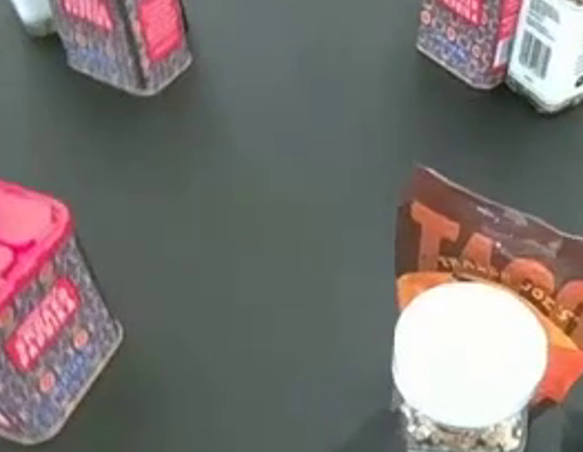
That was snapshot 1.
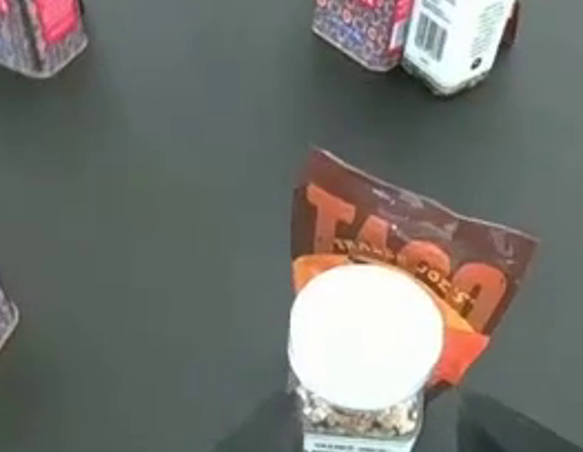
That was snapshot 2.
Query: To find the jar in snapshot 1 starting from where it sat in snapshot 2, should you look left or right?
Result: right
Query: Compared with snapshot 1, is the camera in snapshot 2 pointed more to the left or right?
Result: right
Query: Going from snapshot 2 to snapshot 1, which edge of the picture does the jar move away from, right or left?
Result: left
